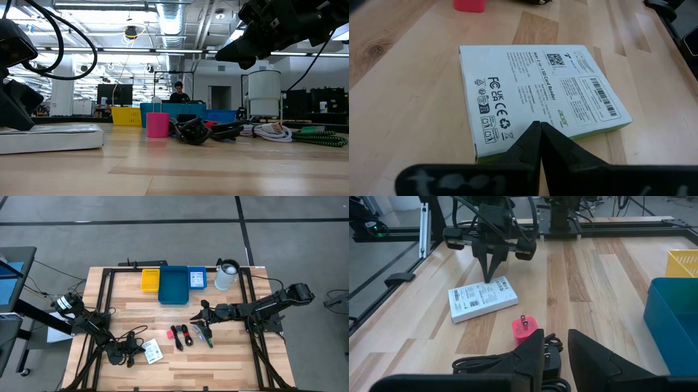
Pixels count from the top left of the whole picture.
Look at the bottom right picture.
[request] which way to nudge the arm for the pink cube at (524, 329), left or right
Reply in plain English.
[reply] Compared with the jaws, the pink cube at (524, 329) is off to the left.
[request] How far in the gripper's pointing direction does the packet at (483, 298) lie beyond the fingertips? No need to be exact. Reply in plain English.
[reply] Measured along the approach axis, the fingertips are short of the packet at (483, 298) by 23 centimeters.
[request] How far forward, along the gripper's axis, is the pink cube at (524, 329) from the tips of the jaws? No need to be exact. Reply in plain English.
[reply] Along the tool axis, the pink cube at (524, 329) sits beyond the tool tip by 13 centimeters.
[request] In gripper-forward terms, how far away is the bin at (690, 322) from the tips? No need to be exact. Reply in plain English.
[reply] Along where the gripper points, the separation between its tips and the bin at (690, 322) is 18 centimeters.
